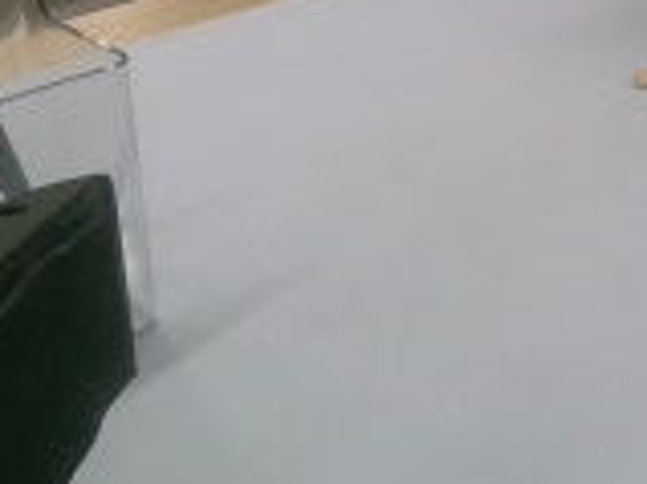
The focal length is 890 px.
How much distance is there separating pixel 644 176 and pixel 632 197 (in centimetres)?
1.9

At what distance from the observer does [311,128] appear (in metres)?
0.385

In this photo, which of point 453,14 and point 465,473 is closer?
point 465,473

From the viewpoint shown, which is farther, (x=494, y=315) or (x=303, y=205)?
(x=303, y=205)

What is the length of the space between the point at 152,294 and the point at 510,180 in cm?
14.7

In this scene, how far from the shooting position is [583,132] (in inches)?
14.81

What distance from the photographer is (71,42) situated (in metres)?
0.242

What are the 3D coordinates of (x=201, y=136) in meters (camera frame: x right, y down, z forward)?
(-0.050, -0.045, 0.378)

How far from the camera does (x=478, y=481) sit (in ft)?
0.743

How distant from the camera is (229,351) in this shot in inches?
10.61

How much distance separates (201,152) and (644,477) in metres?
0.217

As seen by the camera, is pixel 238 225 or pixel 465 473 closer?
pixel 465 473

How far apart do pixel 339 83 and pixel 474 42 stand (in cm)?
8.8

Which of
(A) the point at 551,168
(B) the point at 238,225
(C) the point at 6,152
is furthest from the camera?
(A) the point at 551,168

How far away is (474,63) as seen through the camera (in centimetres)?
44.1

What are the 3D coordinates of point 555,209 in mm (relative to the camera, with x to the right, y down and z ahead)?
(88, -12, 326)

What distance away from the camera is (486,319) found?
0.277 metres

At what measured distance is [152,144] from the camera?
372mm

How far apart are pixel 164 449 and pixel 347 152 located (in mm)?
163

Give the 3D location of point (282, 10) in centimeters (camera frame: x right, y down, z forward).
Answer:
(-2.2, -13.3, 50.2)

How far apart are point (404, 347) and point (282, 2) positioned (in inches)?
11.82

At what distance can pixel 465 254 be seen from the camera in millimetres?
306

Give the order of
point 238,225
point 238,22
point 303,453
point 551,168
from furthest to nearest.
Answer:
point 238,22, point 551,168, point 238,225, point 303,453
